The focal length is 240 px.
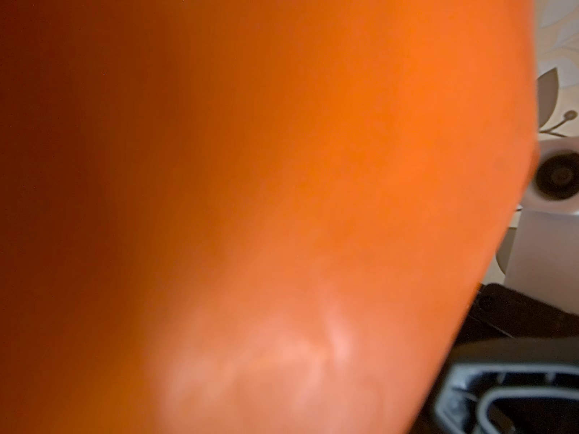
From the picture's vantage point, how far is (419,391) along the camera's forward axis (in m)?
0.055

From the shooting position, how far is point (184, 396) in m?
0.048

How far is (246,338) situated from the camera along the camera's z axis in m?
0.050

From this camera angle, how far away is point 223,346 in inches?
1.94

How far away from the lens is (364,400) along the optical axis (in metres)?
0.054

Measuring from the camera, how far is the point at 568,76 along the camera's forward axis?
0.412 meters

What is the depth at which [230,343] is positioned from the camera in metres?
0.050

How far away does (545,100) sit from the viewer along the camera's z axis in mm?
435
